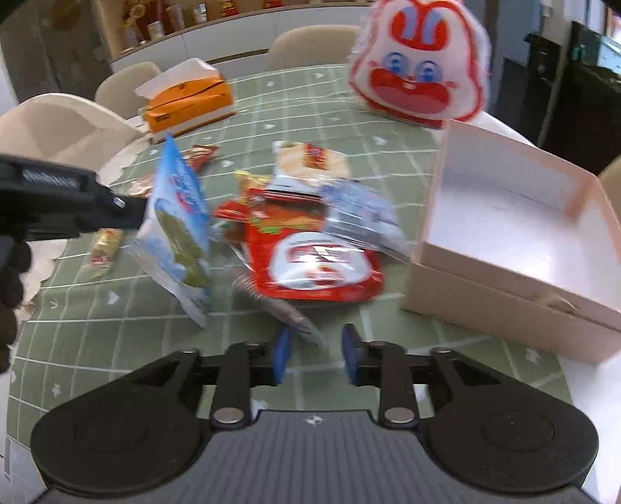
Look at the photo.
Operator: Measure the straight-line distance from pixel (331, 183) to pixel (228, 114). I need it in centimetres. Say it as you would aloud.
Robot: Thirty-two centimetres.
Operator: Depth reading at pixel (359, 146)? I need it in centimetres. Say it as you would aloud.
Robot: Thirty-four centimetres.
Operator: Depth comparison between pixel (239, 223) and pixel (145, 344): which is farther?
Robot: Pixel (239, 223).
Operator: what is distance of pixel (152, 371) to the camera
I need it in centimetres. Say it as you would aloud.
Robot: Seven centimetres.
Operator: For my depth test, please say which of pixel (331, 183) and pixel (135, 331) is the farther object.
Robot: Pixel (331, 183).
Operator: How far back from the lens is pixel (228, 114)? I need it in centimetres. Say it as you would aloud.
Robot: Forty-five centimetres.
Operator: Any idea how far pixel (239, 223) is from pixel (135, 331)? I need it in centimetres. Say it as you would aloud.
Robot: Thirteen centimetres.
